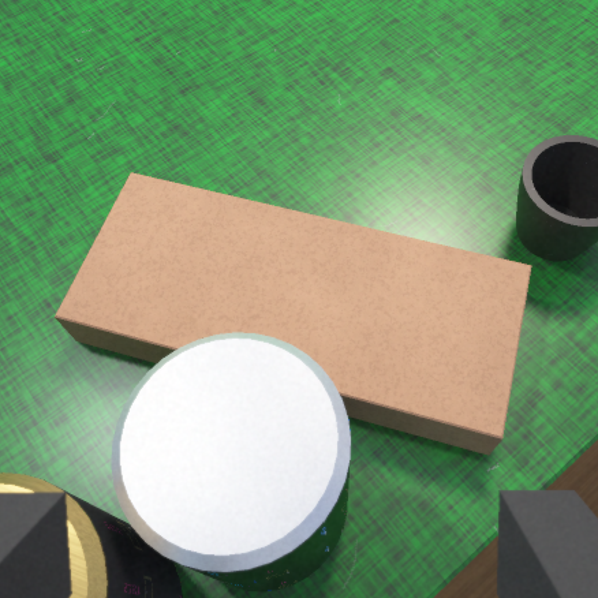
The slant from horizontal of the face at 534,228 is 80 deg.
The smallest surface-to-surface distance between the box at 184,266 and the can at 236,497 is 1.1 cm.
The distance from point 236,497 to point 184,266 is 15.3 cm.
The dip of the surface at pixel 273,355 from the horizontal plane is 1 deg.
